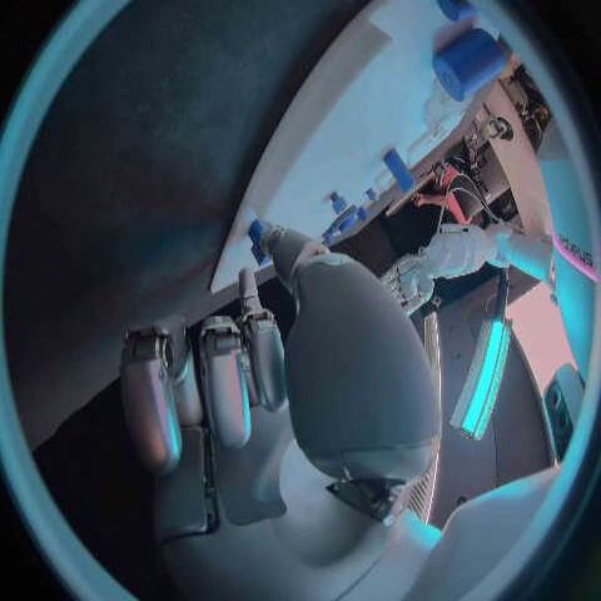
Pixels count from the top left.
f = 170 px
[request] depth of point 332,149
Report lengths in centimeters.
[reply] 8 centimetres
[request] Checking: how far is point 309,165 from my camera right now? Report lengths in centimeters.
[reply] 8 centimetres
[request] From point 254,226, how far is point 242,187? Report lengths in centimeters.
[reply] 3 centimetres
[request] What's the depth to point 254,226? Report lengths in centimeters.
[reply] 11 centimetres
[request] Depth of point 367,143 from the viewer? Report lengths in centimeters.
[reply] 9 centimetres
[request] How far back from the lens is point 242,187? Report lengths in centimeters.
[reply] 9 centimetres
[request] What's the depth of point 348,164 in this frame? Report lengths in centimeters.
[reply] 11 centimetres
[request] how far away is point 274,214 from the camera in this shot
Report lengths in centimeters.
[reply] 11 centimetres
